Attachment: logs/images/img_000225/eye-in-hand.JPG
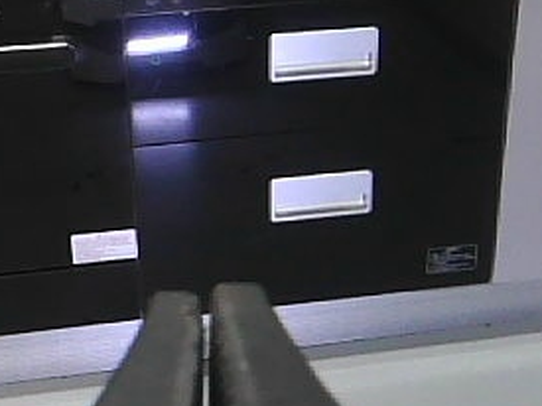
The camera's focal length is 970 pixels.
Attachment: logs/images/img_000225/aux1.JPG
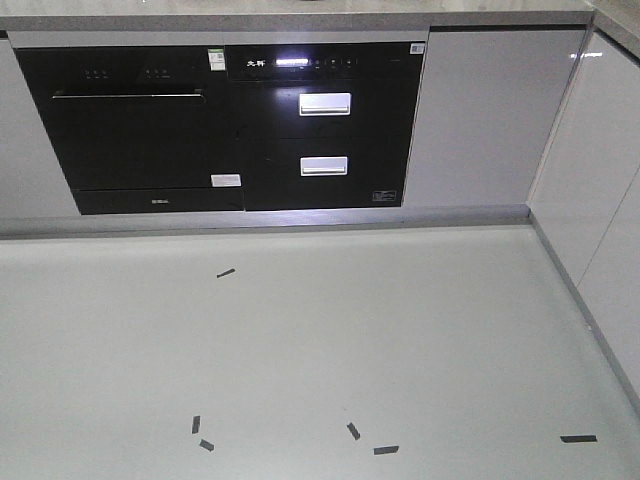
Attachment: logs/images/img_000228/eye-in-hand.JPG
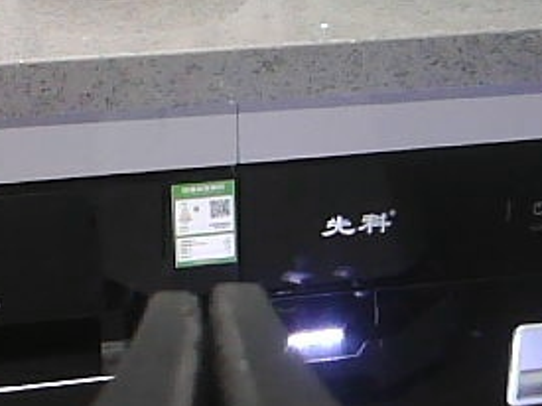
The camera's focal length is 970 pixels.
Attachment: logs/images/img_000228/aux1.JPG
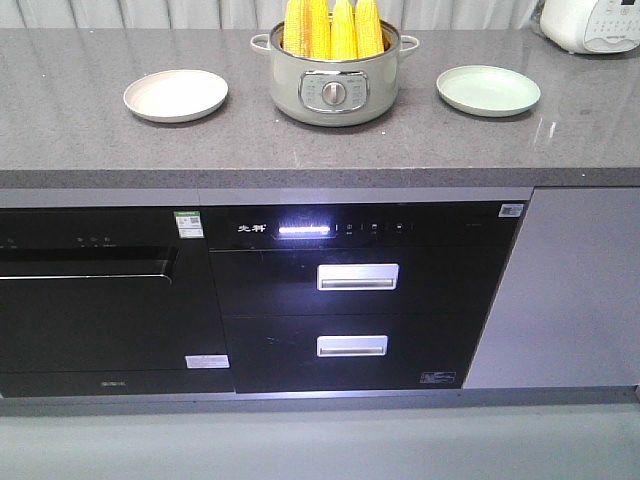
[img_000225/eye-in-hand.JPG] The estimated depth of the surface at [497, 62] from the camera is 1.52m.
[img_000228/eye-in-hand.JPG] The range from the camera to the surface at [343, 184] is 0.70m.
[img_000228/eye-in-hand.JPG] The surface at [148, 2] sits 0.71m from the camera.
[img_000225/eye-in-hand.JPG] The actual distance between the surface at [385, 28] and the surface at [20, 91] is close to 0.54m.
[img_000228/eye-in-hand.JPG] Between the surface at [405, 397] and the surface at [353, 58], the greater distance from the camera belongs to the surface at [405, 397].
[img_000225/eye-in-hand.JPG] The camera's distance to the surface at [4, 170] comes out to 1.42m.
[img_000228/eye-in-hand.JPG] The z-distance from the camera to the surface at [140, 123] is 0.64m.
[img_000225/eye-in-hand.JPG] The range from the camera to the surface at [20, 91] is 1.37m.
